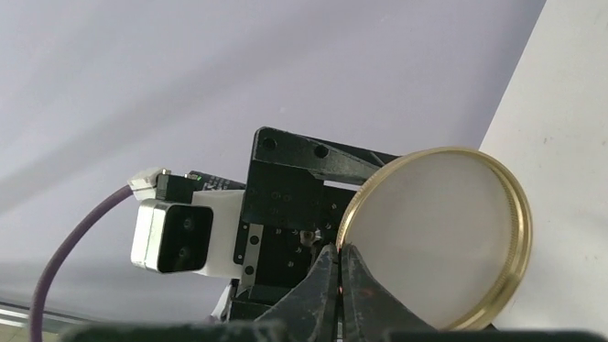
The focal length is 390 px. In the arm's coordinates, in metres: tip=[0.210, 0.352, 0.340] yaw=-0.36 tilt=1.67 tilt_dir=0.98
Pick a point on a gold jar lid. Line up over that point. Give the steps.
Gold jar lid: at (437, 217)
Where the gripper would land: (405, 270)
Error right in the picture ≈ 0.019 m
Error up in the picture ≈ 0.015 m
Picture right, in the arm's axes = (cos(yaw), sin(yaw)) = (cos(-0.36), sin(-0.36)) = (0.936, -0.352)
Picture up, in the arm's axes = (-sin(yaw), cos(yaw)) = (0.352, 0.936)
Move = error right · picture right + error up · picture up = 0.019 · (0.936, -0.352) + 0.015 · (0.352, 0.936) = (0.023, 0.007) m
New position = tip + move = (0.210, 0.352) + (0.023, 0.007) = (0.233, 0.359) m
Length of the move = √(0.023² + 0.007²) = 0.024 m
Lined up before moving (within 0.02 m)? 0.024 ≥ 0.02, so no
